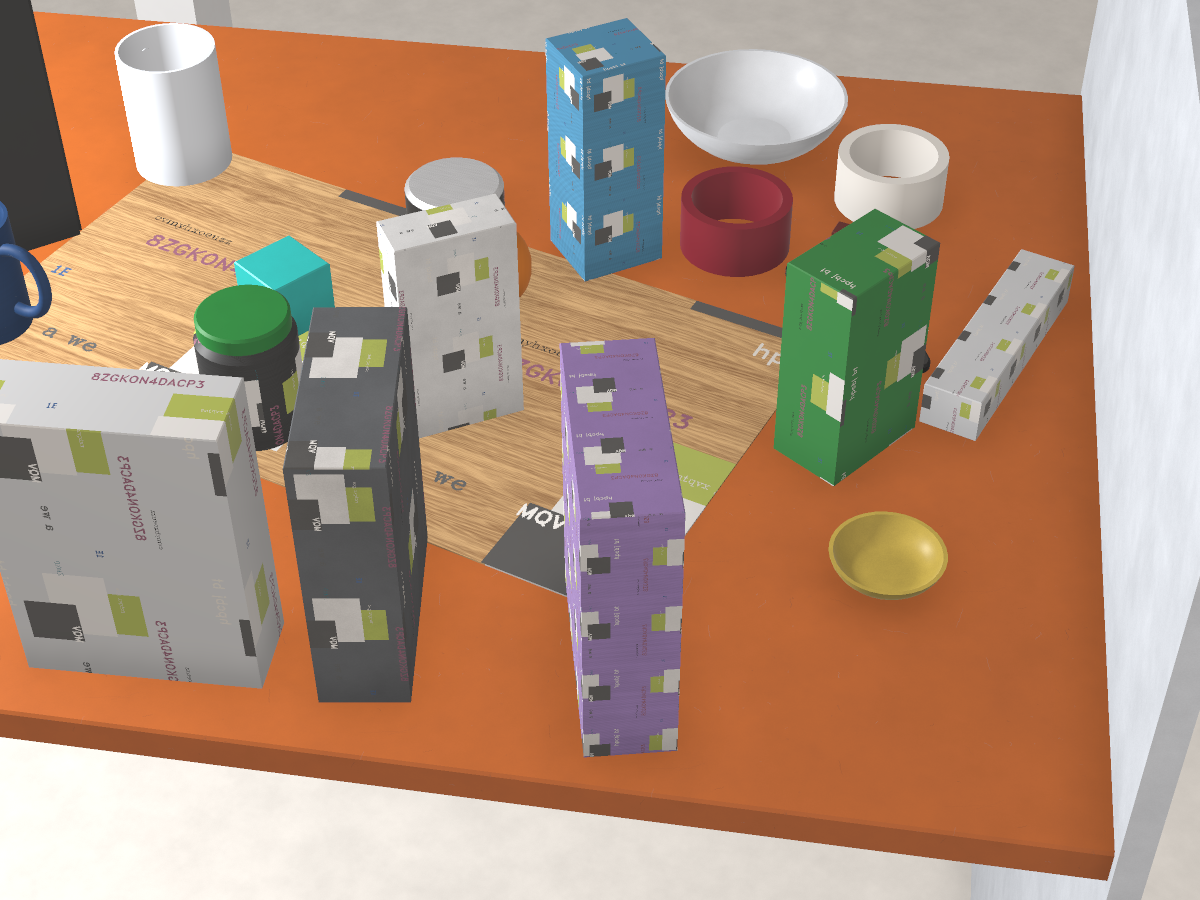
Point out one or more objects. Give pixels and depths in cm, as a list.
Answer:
- box (996,345): 146.7 cm

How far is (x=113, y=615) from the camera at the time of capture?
123.0 centimetres

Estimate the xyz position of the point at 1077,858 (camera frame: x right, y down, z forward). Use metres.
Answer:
(0.291, 0.249, 1.168)

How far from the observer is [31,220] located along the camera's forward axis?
1612 mm

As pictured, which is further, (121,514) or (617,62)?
(617,62)

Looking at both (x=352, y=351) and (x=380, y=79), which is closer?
(x=352, y=351)

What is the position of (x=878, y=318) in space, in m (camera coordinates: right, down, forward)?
(0.193, -0.091, 1.328)

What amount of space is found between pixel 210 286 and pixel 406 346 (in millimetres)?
421

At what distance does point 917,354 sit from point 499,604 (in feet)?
1.170

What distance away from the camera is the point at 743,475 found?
55.69 inches

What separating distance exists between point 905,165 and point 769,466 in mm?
407

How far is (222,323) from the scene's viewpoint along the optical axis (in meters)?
1.377

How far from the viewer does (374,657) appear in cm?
122.1

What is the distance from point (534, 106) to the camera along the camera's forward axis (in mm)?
1798

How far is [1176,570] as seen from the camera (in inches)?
41.51

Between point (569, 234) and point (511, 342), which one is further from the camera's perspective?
point (569, 234)

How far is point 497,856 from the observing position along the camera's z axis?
2.122 m

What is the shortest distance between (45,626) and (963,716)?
0.598m
